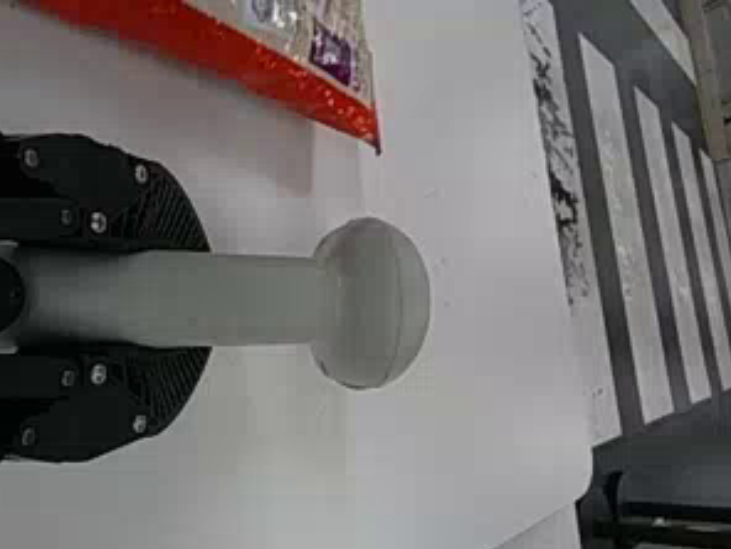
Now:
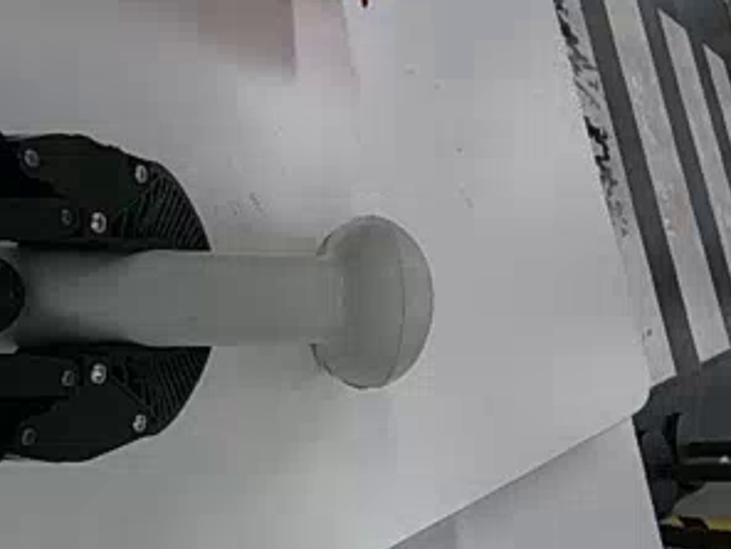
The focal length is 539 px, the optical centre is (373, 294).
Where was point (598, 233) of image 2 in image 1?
[558, 332]
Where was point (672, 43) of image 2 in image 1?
[644, 117]
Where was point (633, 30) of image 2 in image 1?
[609, 103]
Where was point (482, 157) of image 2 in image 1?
[463, 265]
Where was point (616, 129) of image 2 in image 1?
[585, 195]
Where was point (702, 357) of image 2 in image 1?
[647, 418]
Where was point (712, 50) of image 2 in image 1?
[679, 128]
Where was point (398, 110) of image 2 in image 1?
[395, 226]
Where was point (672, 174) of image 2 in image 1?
[634, 241]
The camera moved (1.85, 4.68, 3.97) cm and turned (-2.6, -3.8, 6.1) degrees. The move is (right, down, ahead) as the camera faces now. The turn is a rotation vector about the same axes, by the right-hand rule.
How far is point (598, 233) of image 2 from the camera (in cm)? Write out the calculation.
Match in image 1: (558, 332)
Lens distortion: small
With the camera's turn undone = (558, 332) rotated by (2.6, 3.8, -6.1) degrees = (600, 286)
Parallax in y = 286 - 233 = 53 px
Pixels from centre = 286 - 294 = -8 px
Depth = (focal length · move down - pixels from centre · move ahead) / parallax = (539 · 4.68 - (-8) · 3.97) / 53 = (2522.52 - (-31.76)) / 53 = 2554.28 / 53 = 48.2 cm
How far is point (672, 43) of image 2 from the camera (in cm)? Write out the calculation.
Match in image 1: (644, 117)
Lens distortion: small
With the camera's turn undone = (644, 117) rotated by (2.6, 3.8, -6.1) degrees = (673, 51)
Parallax in y = 51 - 43 = 8 px, too small to triangulate
Depth ≈ 361.5 cm
